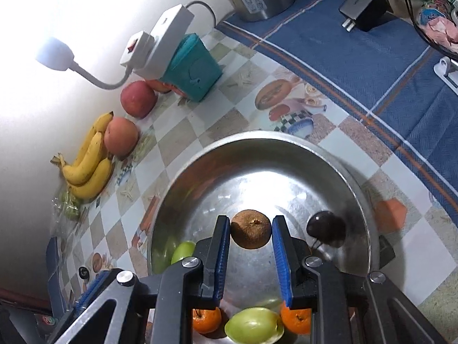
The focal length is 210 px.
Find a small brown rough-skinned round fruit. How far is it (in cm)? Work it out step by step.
Position in the image: (250, 226)
Endpoints: (251, 209), (251, 249)
Size in the image = 249 - 209 = 40 px
Real size ≈ 2.5 cm
Distance = focal length * real size / size in the image = 210 * 2.5 / 40 = 13.1 cm
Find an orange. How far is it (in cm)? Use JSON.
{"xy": [297, 321], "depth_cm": 12.9}
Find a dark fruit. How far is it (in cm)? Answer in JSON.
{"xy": [326, 226], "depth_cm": 16.0}
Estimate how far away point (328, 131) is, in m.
0.209
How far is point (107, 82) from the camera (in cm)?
37.7
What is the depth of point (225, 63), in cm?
33.5
